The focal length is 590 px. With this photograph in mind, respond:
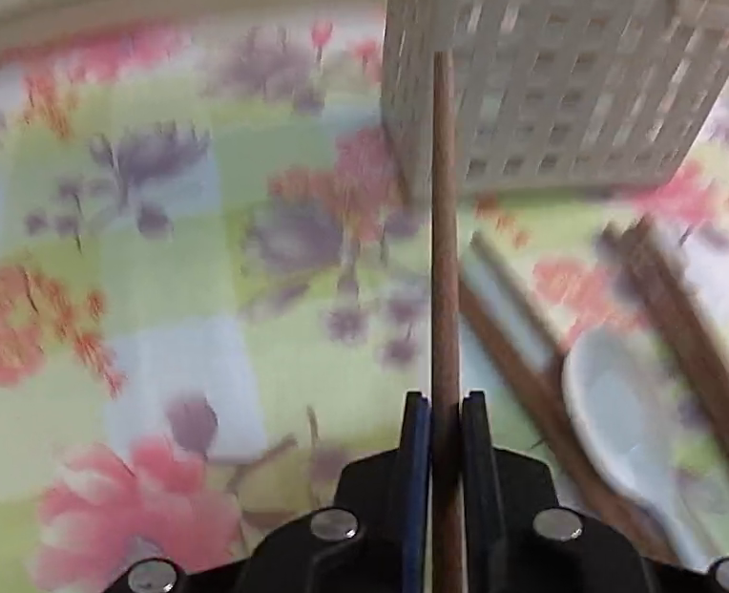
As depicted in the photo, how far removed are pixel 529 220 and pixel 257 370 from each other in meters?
0.139

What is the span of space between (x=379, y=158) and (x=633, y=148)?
0.121 meters

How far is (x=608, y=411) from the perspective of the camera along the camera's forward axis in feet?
0.596

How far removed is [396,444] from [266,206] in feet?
0.399

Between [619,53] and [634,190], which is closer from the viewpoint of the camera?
[619,53]

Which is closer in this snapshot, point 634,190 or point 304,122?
point 634,190

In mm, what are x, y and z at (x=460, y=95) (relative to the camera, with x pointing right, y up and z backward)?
(35, 75, -209)

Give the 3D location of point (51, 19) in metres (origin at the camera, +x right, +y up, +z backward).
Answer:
(-0.196, 0.161, -0.292)

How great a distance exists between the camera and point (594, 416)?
181mm

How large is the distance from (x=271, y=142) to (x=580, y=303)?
166 millimetres

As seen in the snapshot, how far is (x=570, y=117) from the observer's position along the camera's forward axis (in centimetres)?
22.5

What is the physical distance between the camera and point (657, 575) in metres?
0.063

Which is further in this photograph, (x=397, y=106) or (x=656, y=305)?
(x=397, y=106)

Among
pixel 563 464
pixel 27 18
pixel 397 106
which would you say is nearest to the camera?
pixel 563 464

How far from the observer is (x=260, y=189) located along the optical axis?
0.264 metres

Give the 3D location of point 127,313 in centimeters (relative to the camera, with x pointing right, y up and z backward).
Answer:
(-9.5, -0.7, -22.2)

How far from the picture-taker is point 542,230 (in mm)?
256

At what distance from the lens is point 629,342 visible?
22.2 cm

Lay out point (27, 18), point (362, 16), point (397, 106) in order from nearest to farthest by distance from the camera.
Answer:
point (397, 106) < point (27, 18) < point (362, 16)

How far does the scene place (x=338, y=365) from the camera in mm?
213

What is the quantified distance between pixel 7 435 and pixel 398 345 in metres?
0.155

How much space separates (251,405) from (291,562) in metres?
0.135

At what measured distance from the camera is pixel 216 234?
0.247 m
